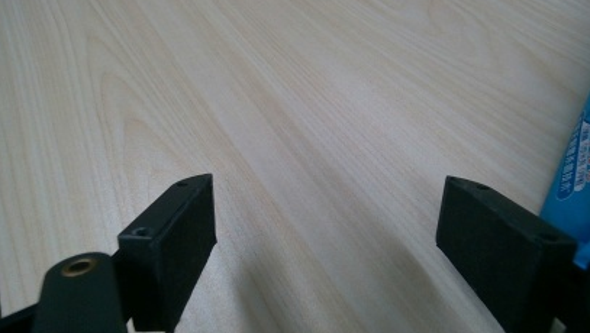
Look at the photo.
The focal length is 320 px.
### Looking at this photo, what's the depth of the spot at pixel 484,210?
0.075 metres, roughly.

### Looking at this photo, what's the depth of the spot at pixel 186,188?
0.082 metres, roughly.

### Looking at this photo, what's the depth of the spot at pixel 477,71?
0.155 metres, roughly.

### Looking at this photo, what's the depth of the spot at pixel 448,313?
0.102 metres, roughly.

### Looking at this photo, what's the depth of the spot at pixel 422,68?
0.159 metres, roughly.

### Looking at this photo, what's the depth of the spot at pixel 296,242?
0.119 metres, roughly.

